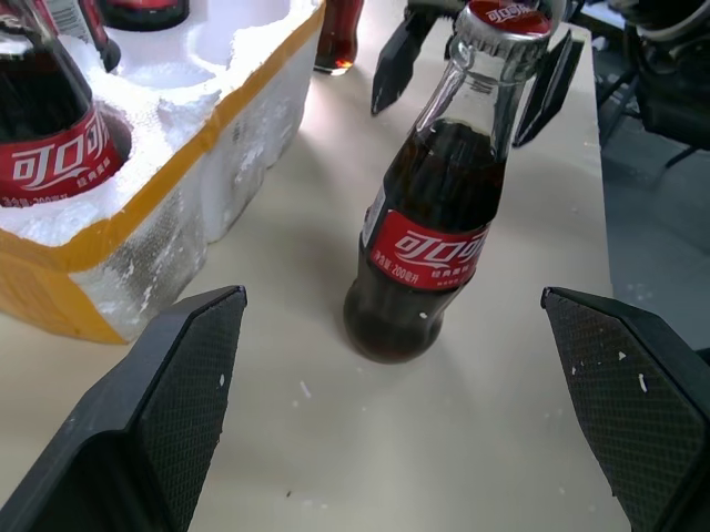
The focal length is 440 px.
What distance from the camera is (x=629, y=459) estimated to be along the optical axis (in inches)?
2.78

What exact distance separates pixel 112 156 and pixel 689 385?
19.3 centimetres

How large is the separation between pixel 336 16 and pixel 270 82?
0.17m

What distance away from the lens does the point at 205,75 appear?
253 millimetres

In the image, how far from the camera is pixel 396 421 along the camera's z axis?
8.74 inches

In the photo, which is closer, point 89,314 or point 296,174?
point 89,314

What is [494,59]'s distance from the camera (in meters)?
0.13

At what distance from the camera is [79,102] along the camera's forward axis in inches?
5.93

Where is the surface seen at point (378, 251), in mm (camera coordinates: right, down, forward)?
(10, -7, 180)

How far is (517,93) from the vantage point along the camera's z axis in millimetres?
140

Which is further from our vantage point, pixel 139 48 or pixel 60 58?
pixel 139 48

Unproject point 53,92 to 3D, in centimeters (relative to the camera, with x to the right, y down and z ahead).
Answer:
(-10.0, -5.8, 14.3)

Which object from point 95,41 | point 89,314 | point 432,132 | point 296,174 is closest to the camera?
point 432,132

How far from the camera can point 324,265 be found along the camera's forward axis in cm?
27.1

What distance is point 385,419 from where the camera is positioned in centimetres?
22.2

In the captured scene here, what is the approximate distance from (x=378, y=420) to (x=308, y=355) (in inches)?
1.96

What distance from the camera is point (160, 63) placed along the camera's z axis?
250 millimetres

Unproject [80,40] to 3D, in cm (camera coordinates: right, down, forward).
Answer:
(-13.5, -11.2, 21.3)

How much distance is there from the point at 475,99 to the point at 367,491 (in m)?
0.17

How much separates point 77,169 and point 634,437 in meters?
0.18

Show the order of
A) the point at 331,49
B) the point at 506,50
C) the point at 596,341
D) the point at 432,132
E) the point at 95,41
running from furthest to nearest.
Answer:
1. the point at 331,49
2. the point at 95,41
3. the point at 432,132
4. the point at 506,50
5. the point at 596,341

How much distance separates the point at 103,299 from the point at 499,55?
0.558 feet
